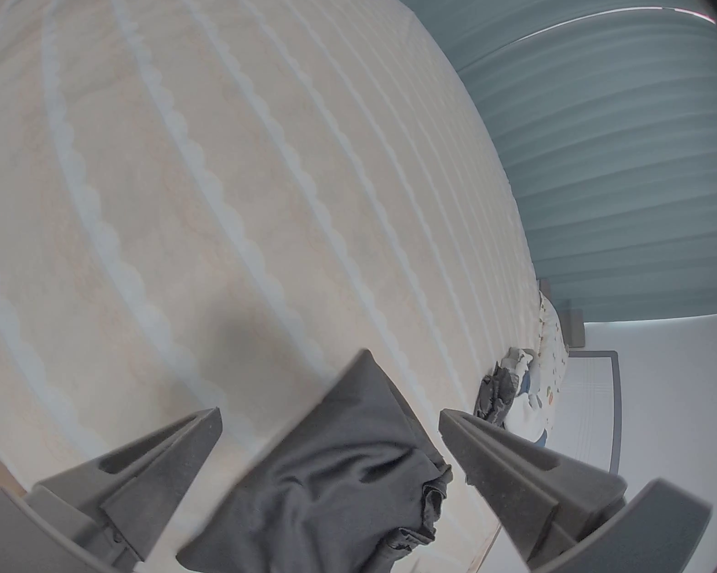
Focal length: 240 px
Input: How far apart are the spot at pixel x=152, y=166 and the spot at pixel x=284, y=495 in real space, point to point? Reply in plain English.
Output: approx 9.4 in
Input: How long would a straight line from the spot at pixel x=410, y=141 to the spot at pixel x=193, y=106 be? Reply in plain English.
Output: 11.7 in
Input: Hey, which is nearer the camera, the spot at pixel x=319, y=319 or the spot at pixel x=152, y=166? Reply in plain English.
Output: The spot at pixel x=152, y=166 is nearer the lens.
